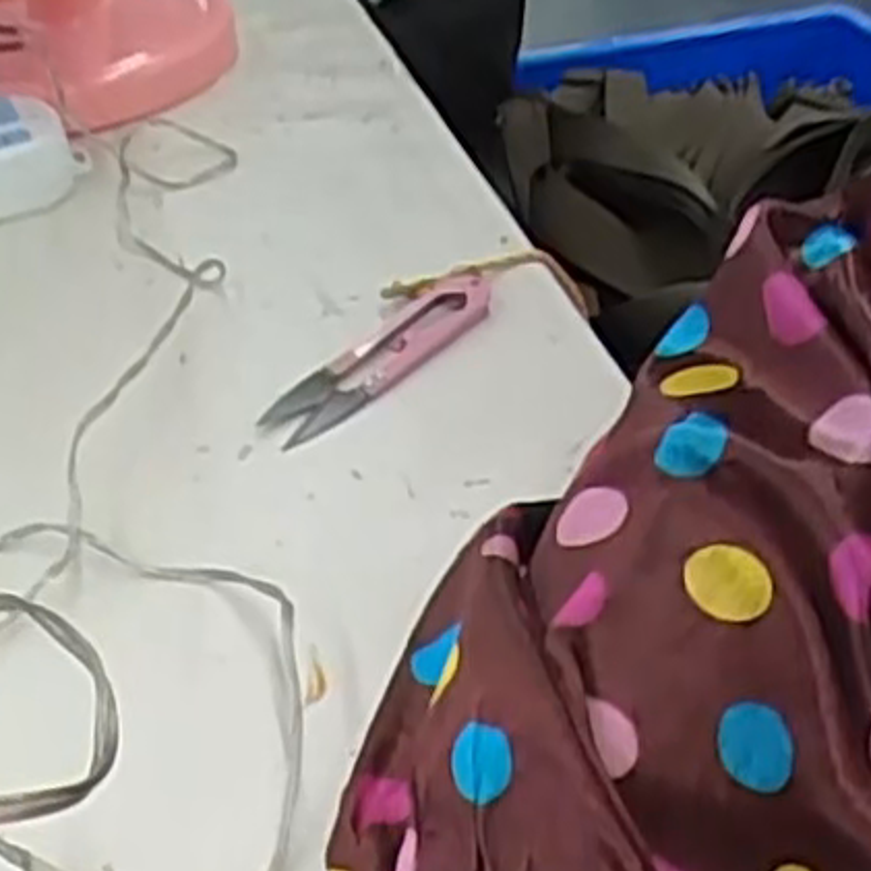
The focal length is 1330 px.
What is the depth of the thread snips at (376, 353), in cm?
45.7
